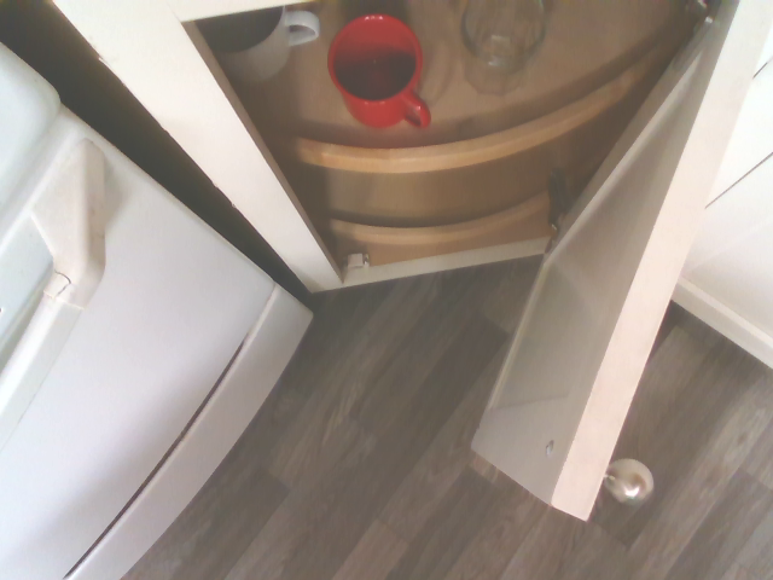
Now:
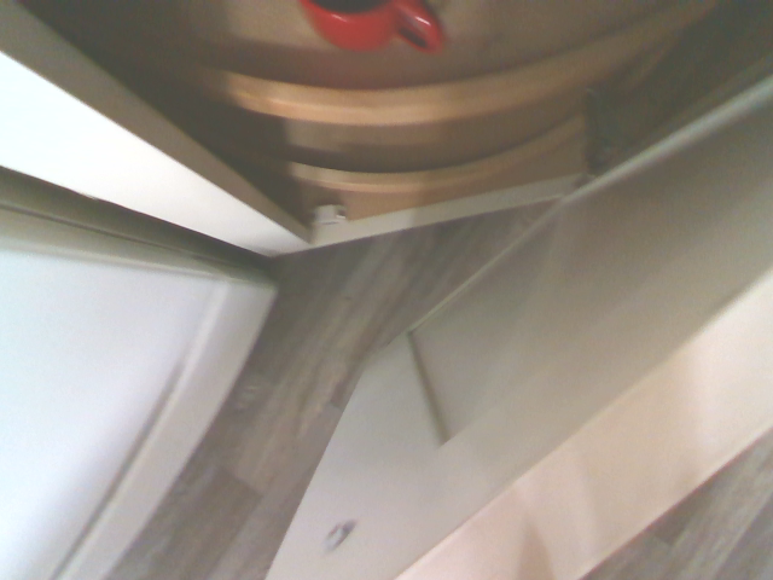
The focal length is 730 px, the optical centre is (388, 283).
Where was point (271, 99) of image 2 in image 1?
[322, 153]
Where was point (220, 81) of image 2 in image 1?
[292, 143]
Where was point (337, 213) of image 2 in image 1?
[364, 259]
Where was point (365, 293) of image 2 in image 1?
[382, 329]
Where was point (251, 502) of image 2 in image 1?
[281, 495]
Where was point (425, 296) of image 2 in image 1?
[429, 334]
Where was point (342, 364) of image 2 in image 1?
[361, 385]
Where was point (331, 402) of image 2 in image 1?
[350, 416]
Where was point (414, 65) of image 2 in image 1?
[414, 137]
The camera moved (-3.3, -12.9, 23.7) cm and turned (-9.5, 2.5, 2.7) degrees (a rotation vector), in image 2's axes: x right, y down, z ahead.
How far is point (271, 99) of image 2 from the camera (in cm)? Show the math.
Match in image 1: (322, 153)
Lens distortion: small
Without the rotation = (322, 153) rotated by (9.5, -2.5, -2.7) degrees = (277, 26)
Parallax in y = 26 − 99 = -73 px
Pixels from centre = 26 − 283 = -257 px
Depth = (focal length × move down − pixels from centre × move ahead) ÷ parallax = (730 × (-12.9) − (-257) × 23.7) ÷ (-73) = (-9417 − (-6090.9)) ÷ (-73) = -3326.1 ÷ (-73) = 45.6 cm
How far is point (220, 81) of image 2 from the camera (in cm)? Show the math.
Match in image 1: (292, 143)
Lens distortion: small
Without the rotation = (292, 143) rotated by (9.5, -2.5, -2.7) degrees = (244, 16)
Parallax in y = 16 − 81 = -65 px
Pixels from centre = 16 − 283 = -267 px
Depth = (focal length × move down − pixels from centre × move ahead) ÷ parallax = (730 × (-12.9) − (-267) × 23.7) ÷ (-65) = (-9417 − (-6327.9)) ÷ (-65) = -3089.1 ÷ (-65) = 47.5 cm
